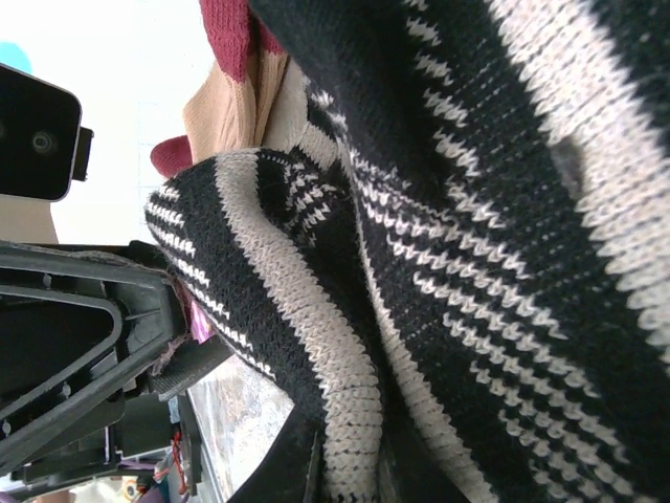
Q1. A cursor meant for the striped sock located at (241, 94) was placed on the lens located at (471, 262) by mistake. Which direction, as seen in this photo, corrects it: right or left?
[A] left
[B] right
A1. [A] left

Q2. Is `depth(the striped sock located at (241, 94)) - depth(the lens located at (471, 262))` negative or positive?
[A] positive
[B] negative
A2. [A] positive

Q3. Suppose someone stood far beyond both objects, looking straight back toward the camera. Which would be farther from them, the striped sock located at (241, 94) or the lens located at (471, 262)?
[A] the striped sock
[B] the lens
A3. [B] the lens

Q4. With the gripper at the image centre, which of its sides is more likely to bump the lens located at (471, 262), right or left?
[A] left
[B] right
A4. [B] right

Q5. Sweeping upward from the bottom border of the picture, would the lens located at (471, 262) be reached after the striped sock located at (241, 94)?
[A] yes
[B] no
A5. [B] no

